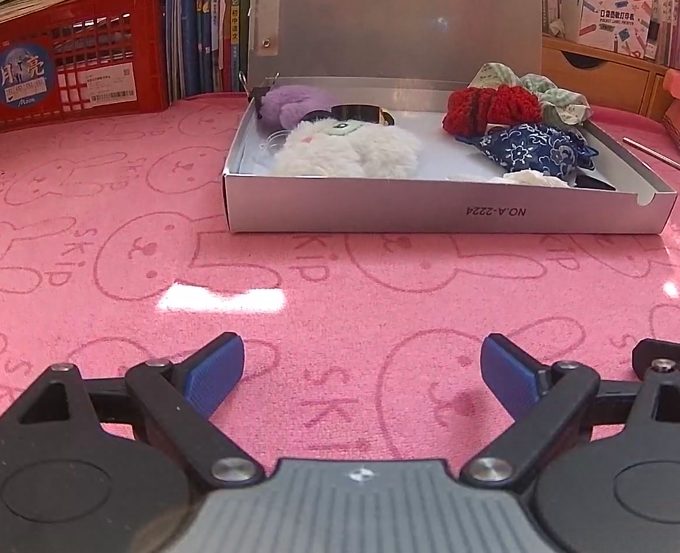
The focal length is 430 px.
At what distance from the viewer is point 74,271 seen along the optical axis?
205 mm

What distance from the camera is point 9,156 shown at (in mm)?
331

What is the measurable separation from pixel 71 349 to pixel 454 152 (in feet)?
0.973

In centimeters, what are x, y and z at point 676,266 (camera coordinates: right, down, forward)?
(22.2, -0.2, 22.6)

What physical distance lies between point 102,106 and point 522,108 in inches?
16.60

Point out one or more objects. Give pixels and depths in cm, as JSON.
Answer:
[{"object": "white plush", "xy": [347, 149], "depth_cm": 23.8}, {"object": "red crate", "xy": [44, 70], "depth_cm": 36.6}, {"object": "blue patterned pouch", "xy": [530, 149], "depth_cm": 28.3}, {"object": "purple plush", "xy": [289, 102], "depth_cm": 32.1}, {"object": "silver box", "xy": [446, 213], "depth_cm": 23.0}, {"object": "red knitted scrunchie", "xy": [489, 105], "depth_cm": 32.1}]

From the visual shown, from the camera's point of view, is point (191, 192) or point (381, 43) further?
point (381, 43)

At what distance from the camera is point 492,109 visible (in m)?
0.316

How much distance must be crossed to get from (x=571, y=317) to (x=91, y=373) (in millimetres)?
218

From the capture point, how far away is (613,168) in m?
0.298

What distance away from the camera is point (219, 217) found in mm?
248

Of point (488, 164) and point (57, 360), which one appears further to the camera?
point (488, 164)

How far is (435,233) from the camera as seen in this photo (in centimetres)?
23.9

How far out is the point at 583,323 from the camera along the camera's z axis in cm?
18.7

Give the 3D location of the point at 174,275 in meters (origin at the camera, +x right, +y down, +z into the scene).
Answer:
(-0.083, 0.000, 0.208)

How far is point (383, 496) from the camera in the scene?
57 millimetres

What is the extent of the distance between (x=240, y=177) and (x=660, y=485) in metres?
0.208

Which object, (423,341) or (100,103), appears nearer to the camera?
(423,341)
